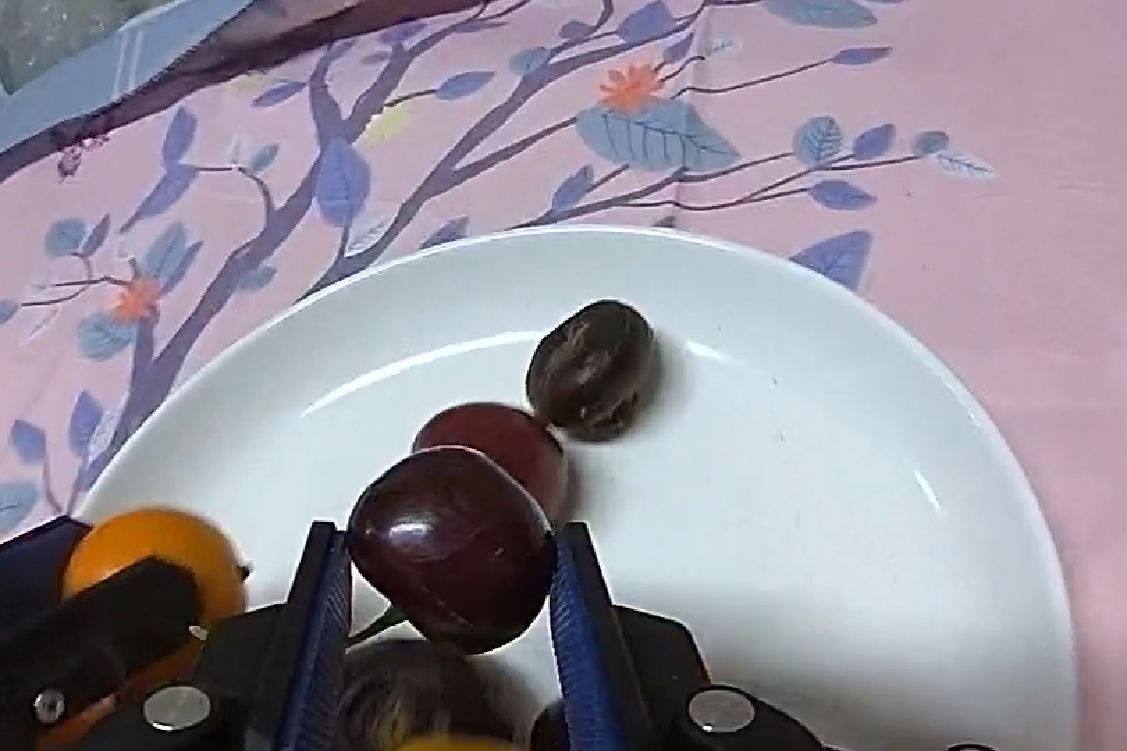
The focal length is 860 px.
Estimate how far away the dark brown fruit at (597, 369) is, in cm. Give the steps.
True size ≈ 3.1 cm
Endpoints: (544, 338), (644, 398)
Apparent size = √((644 - 544)² + (398 - 338)²) = 117 px
Distance = focal length × true size / apparent size = 860 × 3.1 / 117 = 22.8 cm
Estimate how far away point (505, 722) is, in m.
0.171
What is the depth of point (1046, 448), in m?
0.176
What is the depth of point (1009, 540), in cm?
14.5
